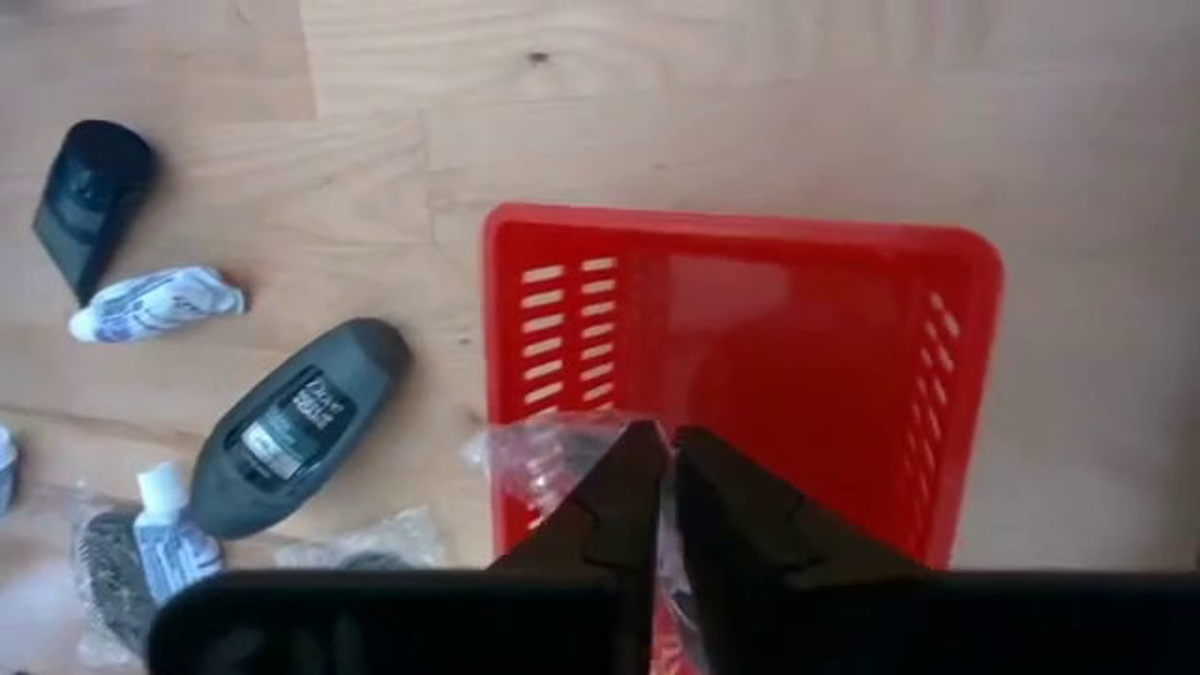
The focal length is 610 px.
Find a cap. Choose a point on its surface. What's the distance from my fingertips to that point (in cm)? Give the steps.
Where the fingertips would meet: pixel (662, 445), depth ~ 10.9 cm
Cap: pixel (160, 480), depth ~ 29.2 cm
Forward = object depth - fingertip depth = 29.2 - 10.9 = 18.3 cm
Right of the fingertips ~ -22.6 cm
Down from the fingertips ~ 4.9 cm
Distance = sqrt(forward**2 + right**2 + down**2) = sqrt(18.3**2 + (-22.6)**2 + 4.9**2) = 29.5 cm
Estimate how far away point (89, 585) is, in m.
0.374
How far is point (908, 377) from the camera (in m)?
0.177
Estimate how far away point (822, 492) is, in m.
0.195
